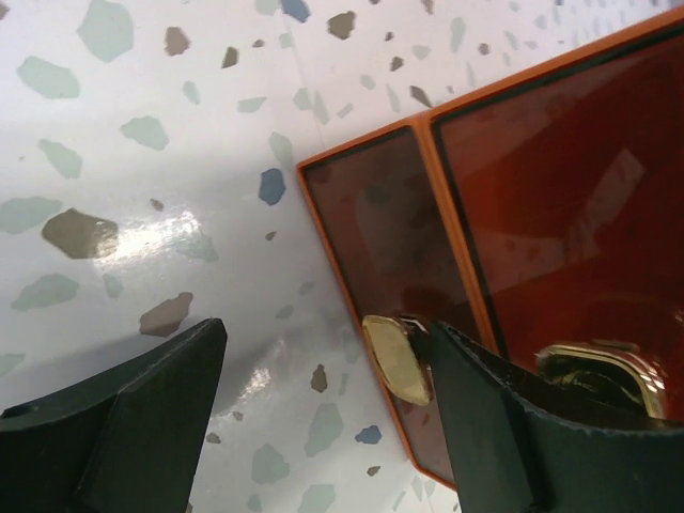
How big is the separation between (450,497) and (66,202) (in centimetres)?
24.0

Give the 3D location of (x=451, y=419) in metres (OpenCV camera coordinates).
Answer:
(0.029, 0.045, 0.118)

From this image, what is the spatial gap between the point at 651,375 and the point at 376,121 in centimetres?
15.7

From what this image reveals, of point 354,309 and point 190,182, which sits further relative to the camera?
point 354,309

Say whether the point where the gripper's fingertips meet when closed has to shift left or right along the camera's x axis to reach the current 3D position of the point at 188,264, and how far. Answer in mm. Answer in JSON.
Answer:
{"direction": "left", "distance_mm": 51}

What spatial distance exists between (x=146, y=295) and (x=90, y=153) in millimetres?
51

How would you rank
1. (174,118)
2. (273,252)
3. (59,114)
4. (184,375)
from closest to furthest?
(184,375) < (59,114) < (174,118) < (273,252)

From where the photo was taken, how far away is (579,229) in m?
0.108

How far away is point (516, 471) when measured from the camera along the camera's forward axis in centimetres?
7.4

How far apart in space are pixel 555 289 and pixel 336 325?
0.331 ft

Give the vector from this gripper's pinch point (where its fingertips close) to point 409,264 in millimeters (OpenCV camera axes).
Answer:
(30, -23, 3)

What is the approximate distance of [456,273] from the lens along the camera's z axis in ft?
0.448

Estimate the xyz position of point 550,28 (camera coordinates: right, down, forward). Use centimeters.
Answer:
(15.2, -17.4, 31.0)

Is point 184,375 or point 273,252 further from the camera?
point 273,252

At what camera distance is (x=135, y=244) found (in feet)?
0.472

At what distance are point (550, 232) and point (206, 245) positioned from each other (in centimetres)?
11.8

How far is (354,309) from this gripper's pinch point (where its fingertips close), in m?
0.046

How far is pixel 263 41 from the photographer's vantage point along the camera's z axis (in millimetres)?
173

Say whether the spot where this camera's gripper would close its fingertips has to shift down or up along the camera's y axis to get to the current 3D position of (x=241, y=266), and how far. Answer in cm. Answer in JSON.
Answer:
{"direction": "up", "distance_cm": 2.2}

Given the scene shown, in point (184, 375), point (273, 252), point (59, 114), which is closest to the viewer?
point (184, 375)

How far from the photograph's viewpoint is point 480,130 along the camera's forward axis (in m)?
0.117

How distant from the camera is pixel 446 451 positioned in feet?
0.614

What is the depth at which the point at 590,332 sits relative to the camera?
4.51 inches

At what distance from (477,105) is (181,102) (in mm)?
106

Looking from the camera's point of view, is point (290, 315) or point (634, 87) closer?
point (634, 87)

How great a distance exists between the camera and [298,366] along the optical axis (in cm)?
18.1

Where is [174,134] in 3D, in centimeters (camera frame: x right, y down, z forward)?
(-6.4, -4.6, 15.2)
